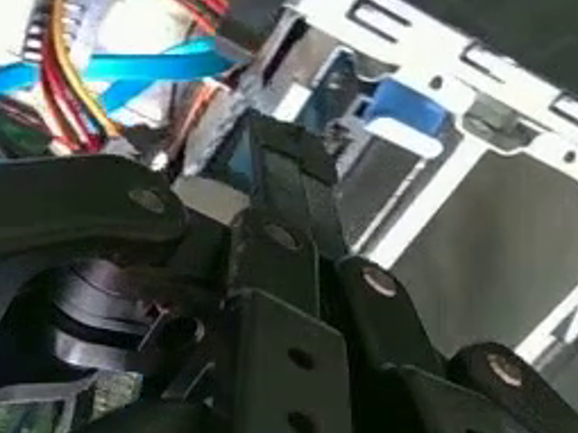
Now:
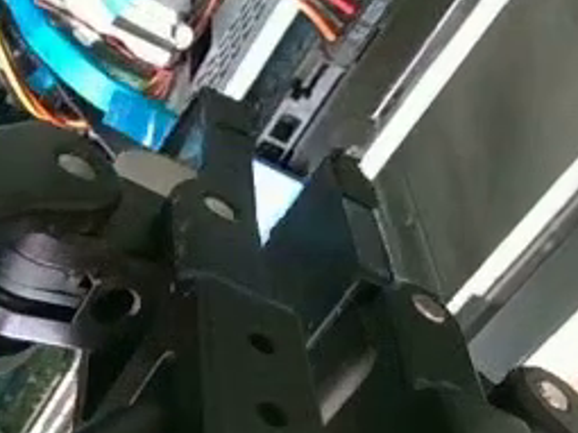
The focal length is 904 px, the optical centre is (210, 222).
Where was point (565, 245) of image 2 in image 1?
hidden
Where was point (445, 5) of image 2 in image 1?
[403, 174]
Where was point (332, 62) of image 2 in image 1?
hidden
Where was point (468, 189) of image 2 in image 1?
[445, 309]
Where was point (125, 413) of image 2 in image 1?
on the gripper
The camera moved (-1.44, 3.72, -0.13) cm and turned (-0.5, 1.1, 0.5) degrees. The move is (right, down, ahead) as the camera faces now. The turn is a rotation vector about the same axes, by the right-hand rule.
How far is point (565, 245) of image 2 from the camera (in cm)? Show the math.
Match in image 1: hidden, so can't triangulate
Depth ≈ 22.1 cm
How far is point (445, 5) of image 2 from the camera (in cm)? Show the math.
Match in image 1: (403, 174)
Lens distortion: small
With the camera's turn undone = (403, 174) rotated by (0.5, -1.1, -0.5) degrees = (385, 165)
Shift in y = 165 - 5 = 160 px
Pixels from centre = 165 - 222 = -57 px
Depth = (focal length · move down - pixels from centre · move ahead) / shift = (904 · 3.72 - (-57) · (-0.13)) / 160 = (3362.88 - 7.41) / 160 = 3355.47 / 160 = 21.0 cm
